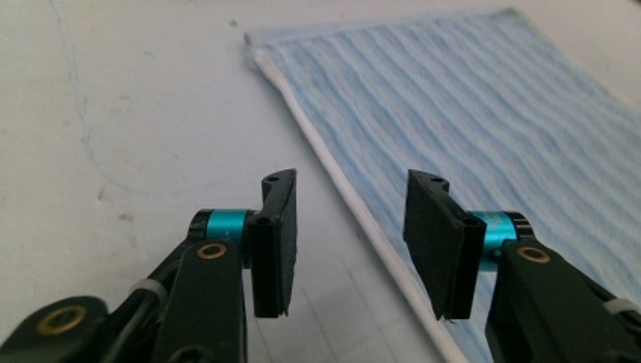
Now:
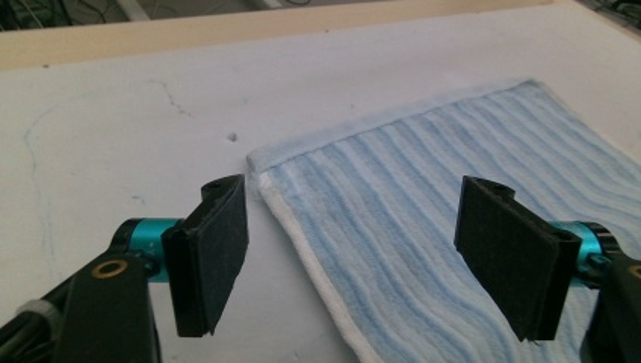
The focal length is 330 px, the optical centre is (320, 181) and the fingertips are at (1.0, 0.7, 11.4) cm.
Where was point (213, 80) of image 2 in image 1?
out of view
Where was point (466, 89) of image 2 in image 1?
[449, 11]
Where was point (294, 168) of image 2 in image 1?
[285, 49]
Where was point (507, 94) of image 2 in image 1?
[488, 20]
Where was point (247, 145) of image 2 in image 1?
[245, 29]
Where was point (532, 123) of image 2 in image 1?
[507, 42]
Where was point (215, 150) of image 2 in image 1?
[218, 31]
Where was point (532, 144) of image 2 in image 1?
[504, 58]
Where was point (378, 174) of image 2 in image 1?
[359, 63]
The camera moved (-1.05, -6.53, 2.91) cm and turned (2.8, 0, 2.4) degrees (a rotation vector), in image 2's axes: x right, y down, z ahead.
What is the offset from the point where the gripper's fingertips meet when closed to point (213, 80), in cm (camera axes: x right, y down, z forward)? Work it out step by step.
Match in image 1: out of view, so can't triangulate
Estimated depth ≈ 21.6 cm
Right of the camera = (x − centre x) × depth ÷ focal length = (213 − 320) × 21.6 ÷ 330 = -7.0 cm
Down from the camera = (y − centre y) × depth ÷ focal length = (80 − 181) × 21.6 ÷ 330 = -6.6 cm
From the fingertips = (right, down, depth) − fingertips = (-7.0, -6.6, 21.6) − (1.0, 0.7, 11.4) = (-8.0, -7.3, 10.2) cm
Between the fingers? no
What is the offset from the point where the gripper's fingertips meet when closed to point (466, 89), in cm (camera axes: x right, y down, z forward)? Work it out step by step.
Match in image 1: (449, 11)
Lens distortion: small
Without the rotation = (449, 11) rotated by (-2.8, 0, -2.4) degrees = (439, 26)
Parallax in y = 26 − 89 = -63 px
Pixels from centre = 26 − 181 = -155 px
Depth = (focal length × move down − pixels from centre × move ahead) ÷ parallax = (330 × (-6.53) − (-155) × 2.91) ÷ (-63) = (-2154.9 − (-451.05)) ÷ (-63) = -1703.85 ÷ (-63) = 27.0 cm
Right of the camera = (x − centre x) × depth ÷ focal length = (466 − 320) × 27.0 ÷ 330 = 11.9 cm
Down from the camera = (y − centre y) × depth ÷ focal length = (89 − 181) × 27.0 ÷ 330 = -7.5 cm
From the fingertips = (right, down, depth) − fingertips = (11.9, -7.5, 27.0) − (1.0, 0.7, 11.4) = (10.9, -8.2, 15.6) cm
Between the fingers? no
